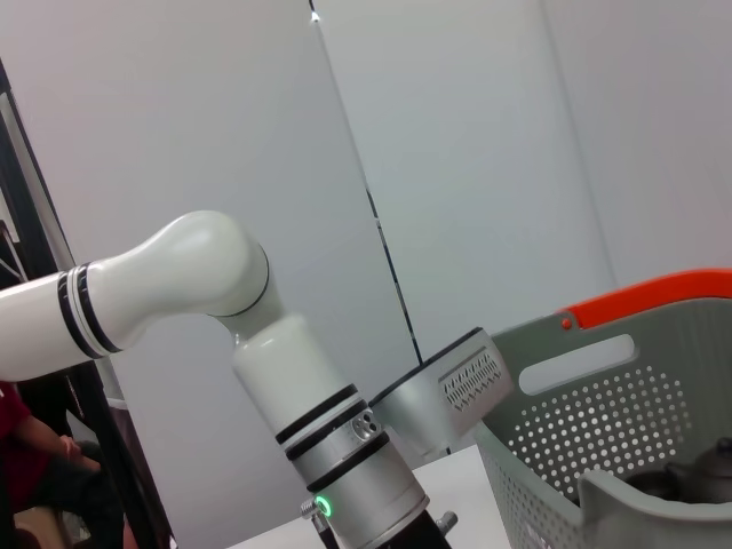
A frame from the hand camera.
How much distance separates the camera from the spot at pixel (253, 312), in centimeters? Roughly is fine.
Around 44 cm.

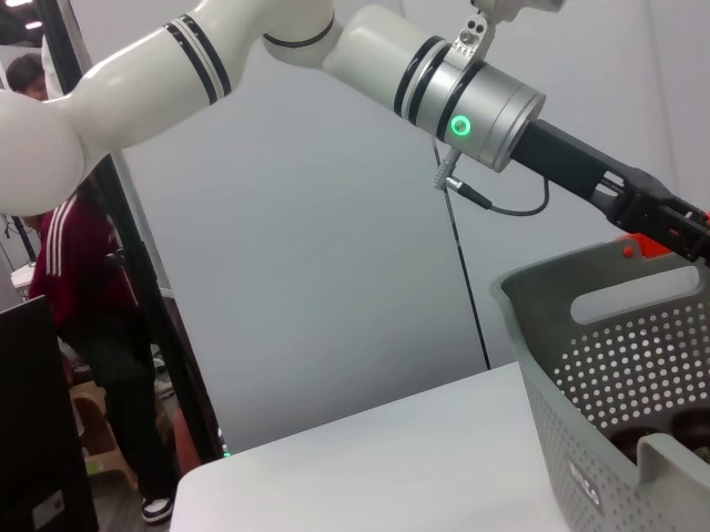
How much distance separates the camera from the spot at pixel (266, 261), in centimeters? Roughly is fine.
Around 90 cm.

